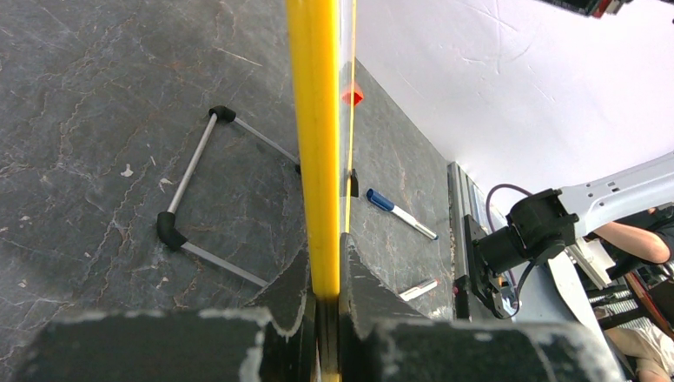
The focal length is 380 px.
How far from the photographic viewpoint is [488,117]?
31.50 inches

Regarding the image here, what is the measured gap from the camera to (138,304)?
20.0 centimetres

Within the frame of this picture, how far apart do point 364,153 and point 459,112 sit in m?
0.376

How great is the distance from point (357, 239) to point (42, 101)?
0.917 feet

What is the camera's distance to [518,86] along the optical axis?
758 millimetres

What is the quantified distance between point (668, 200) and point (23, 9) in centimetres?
70.5

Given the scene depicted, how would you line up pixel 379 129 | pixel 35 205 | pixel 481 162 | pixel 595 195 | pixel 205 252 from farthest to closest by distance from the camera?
pixel 481 162 → pixel 379 129 → pixel 595 195 → pixel 205 252 → pixel 35 205

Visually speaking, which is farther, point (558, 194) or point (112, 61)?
point (558, 194)

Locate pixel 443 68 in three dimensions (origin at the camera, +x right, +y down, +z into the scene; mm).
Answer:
(215, -248, 765)

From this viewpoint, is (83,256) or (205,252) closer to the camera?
(83,256)

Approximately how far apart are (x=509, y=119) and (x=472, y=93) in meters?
0.098

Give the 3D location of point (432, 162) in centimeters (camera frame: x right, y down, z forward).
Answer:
(18.7, -5.6, 74.5)

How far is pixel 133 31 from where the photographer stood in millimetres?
317

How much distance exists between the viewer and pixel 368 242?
407 mm

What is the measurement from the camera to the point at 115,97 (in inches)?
10.44

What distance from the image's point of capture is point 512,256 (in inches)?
22.30

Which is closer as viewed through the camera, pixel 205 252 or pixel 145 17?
pixel 205 252

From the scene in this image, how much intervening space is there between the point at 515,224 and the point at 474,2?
41.7 centimetres

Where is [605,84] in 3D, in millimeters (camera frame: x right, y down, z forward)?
(514, -203, 719)

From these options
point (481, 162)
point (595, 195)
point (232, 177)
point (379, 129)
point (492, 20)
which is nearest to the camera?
point (232, 177)

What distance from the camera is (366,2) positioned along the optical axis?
2.390ft

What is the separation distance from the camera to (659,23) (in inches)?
25.49

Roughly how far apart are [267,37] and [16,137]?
0.361m
